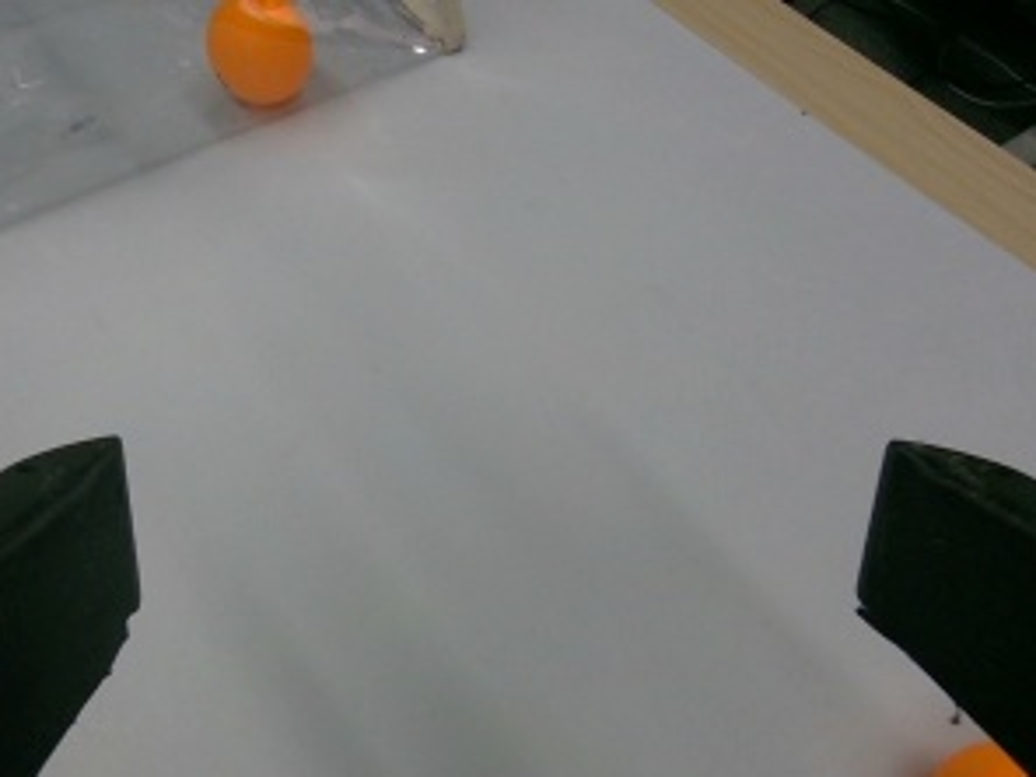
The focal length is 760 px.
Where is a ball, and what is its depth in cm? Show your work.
Location: (260, 54)
Endpoints: (208, 56), (313, 56)
Span in the image = 313 - 208 = 105 px
True span ≈ 3.9 cm
Depth = focal length × true span / span in the image = 760 × 3.9 / 105 = 28.2 cm
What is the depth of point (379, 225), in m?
0.278
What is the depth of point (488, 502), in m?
0.227
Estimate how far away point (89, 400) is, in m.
0.232
